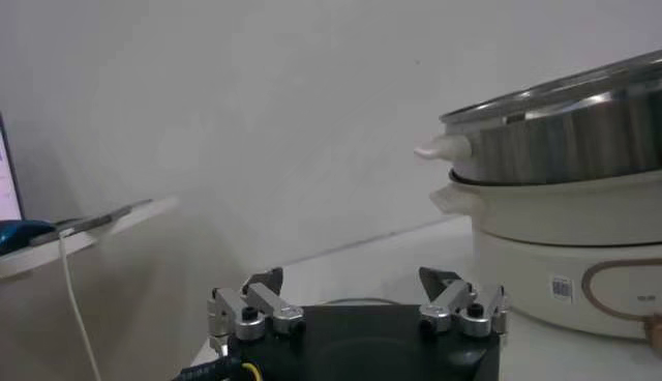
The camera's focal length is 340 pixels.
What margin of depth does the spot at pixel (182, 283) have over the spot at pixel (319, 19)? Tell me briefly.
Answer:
12 cm.
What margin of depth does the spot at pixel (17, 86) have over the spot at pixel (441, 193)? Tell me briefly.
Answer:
31 cm.
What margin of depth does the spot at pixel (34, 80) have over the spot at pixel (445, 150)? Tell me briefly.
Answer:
37 cm.
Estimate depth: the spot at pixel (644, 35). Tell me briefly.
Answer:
Estimated at 62 cm.
